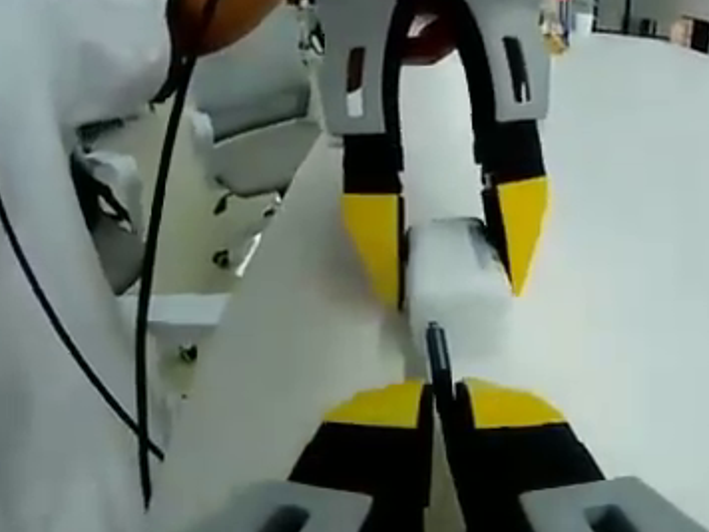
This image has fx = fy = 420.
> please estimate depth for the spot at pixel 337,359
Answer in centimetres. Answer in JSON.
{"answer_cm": 16.6}
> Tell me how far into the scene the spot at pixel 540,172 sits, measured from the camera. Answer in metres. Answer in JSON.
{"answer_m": 0.145}
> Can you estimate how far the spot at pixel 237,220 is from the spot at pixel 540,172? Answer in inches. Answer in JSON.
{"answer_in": 69.7}
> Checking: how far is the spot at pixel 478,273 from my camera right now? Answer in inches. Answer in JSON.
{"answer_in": 5.8}
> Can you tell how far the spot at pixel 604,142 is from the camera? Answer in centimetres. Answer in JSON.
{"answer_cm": 32.1}
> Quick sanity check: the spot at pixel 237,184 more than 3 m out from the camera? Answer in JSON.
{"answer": false}
